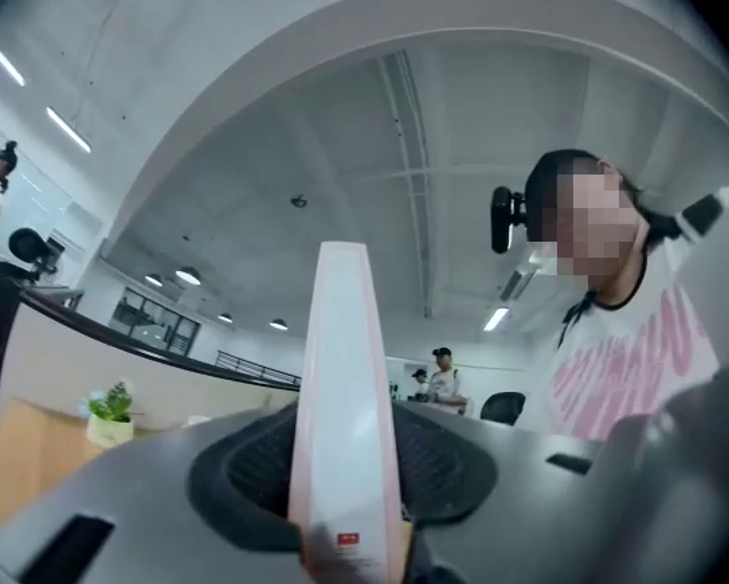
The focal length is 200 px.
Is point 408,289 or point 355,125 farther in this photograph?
point 408,289

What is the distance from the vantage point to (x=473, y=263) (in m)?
3.547

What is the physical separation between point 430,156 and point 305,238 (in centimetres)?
262.3

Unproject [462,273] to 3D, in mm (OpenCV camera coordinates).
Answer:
(1929, -377, 3845)

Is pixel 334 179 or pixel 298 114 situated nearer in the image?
pixel 298 114

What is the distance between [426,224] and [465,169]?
0.996 m

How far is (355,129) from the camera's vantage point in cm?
199.7

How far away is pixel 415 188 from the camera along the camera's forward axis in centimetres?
242.8

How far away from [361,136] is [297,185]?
48.74 inches

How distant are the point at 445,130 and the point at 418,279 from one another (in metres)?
2.981

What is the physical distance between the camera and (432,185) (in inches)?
92.11

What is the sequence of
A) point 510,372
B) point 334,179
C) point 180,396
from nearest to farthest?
point 180,396, point 334,179, point 510,372

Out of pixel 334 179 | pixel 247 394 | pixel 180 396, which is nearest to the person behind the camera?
pixel 180 396

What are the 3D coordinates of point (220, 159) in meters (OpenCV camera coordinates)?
(-2.077, -2.039, 2.277)

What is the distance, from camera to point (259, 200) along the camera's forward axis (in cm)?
305.0

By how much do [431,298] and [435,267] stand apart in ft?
3.842

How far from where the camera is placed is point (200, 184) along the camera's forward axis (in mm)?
2613

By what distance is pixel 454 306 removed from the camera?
5015 millimetres

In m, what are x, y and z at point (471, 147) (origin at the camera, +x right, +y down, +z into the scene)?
(1.225, -1.608, 1.891)

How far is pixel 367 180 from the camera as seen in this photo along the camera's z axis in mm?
2587

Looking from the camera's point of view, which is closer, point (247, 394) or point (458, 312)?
point (247, 394)

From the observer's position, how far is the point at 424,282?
4.332 metres

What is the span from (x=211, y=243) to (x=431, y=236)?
4.772 meters
